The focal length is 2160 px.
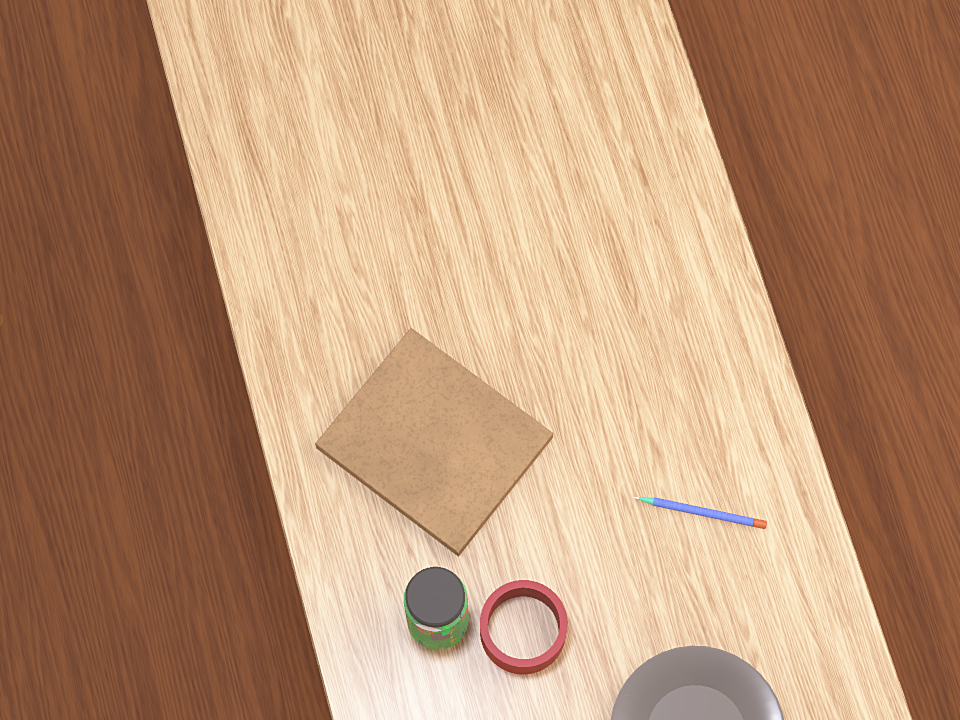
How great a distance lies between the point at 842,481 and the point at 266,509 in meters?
0.88

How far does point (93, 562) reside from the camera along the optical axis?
10.751 feet

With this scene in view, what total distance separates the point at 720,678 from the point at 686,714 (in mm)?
53

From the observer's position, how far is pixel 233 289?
7.978ft

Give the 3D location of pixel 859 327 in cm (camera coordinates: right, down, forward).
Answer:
(59.6, -5.1, 338.8)

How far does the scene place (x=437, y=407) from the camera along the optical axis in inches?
93.19

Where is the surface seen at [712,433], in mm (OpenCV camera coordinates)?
(256, 81, 2380)

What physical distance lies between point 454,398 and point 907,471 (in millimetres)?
1176

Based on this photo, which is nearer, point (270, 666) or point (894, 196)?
point (270, 666)

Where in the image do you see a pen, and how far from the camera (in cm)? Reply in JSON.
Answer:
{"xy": [704, 512], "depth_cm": 234.4}

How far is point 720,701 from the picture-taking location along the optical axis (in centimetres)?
228.8

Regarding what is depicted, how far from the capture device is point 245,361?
240.6 cm

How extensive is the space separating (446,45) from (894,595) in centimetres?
122.8

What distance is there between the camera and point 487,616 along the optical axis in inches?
89.41

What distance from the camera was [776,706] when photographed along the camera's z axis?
2272 mm

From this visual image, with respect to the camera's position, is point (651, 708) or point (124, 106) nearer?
point (651, 708)

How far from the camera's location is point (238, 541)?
3.29 metres

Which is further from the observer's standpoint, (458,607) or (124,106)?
(124,106)
